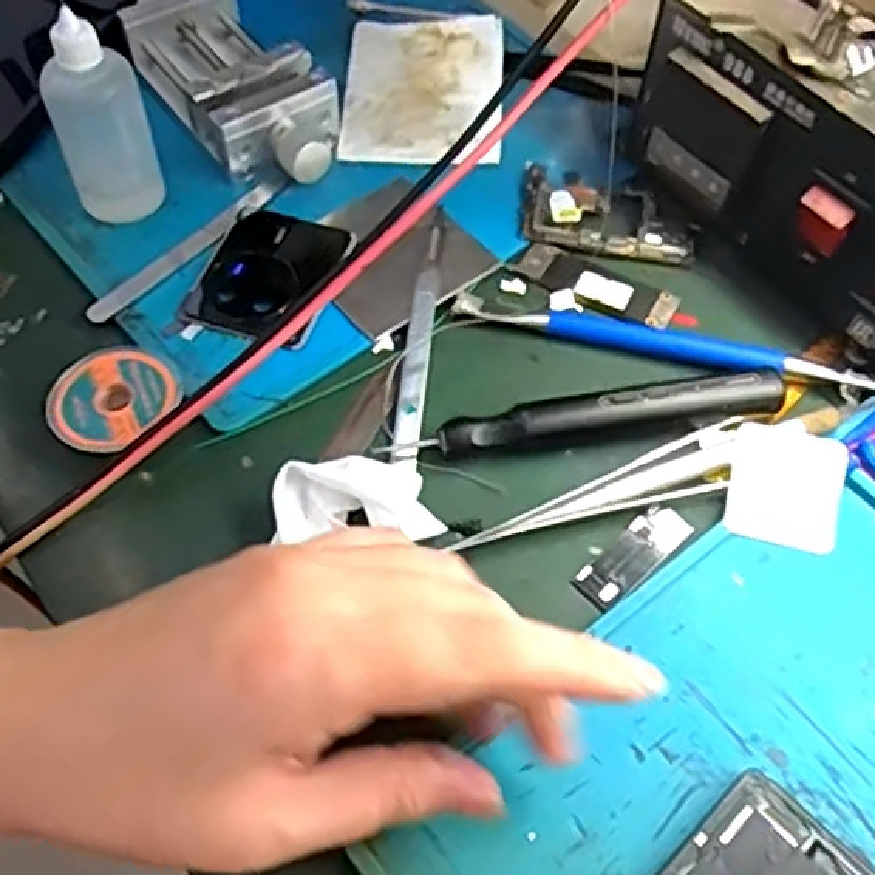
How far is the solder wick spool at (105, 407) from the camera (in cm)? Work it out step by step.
Opposite edges: (57, 439), (160, 358)
Physical span across the view ≈ 4.6 cm
Apparent span = √((160 - 57)² + (439 - 358)²) = 131 px
Focal length ≈ 930 px
Distance from the camera = focal length × physical span / apparent span = 930 × 4.6 / 131 = 32.7 cm
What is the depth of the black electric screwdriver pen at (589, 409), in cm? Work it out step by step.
Opposite edges: (436, 438), (785, 387)
Physical span across the view ≈ 12.4 cm
Apparent span = √((785 - 436)² + (438 - 387)²) = 353 px
Distance from the camera = focal length × physical span / apparent span = 930 × 12.4 / 353 = 32.7 cm
